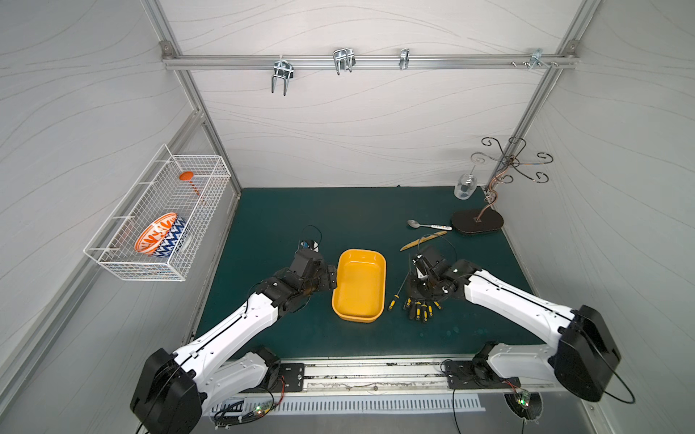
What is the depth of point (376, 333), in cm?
84.1
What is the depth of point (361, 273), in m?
0.949
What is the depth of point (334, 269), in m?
0.752
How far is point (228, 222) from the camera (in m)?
1.178
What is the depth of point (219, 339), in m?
0.458
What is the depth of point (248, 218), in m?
1.116
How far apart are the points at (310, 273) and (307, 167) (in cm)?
67.3
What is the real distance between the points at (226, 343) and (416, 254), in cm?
45.1
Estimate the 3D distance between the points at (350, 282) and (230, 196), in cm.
70.8
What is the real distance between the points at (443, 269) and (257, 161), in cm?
89.0
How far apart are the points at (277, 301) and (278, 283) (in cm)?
4.9
